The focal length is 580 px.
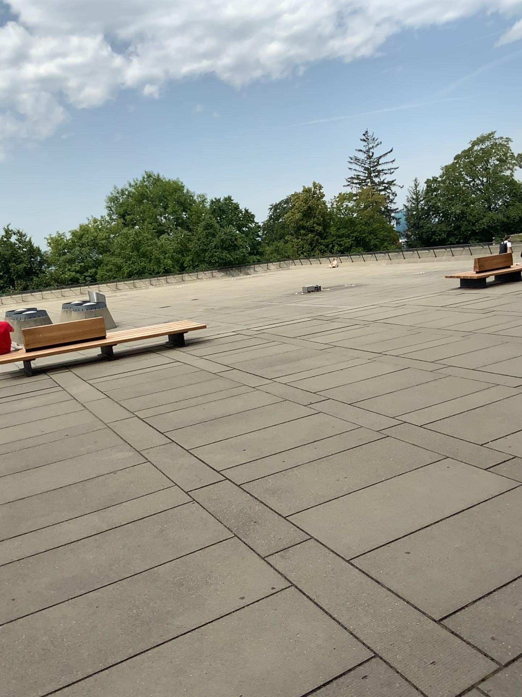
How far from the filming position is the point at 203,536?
4.13 m

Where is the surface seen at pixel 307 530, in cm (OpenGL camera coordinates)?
(32, -129, -404)

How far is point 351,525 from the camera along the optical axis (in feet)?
13.3

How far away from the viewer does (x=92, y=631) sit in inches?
126

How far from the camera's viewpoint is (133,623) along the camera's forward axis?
3230 mm

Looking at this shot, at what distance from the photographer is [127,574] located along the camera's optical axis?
12.3ft

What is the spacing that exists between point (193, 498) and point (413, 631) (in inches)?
91.1

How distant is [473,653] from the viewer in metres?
2.73

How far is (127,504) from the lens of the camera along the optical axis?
478cm

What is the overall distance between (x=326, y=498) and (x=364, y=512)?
0.40m

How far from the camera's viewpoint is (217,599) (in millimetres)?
3369

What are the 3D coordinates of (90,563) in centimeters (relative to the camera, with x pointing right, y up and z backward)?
(-116, -146, -390)

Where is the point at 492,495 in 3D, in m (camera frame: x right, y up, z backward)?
(1.69, -1.09, -4.25)

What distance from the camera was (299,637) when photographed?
117 inches
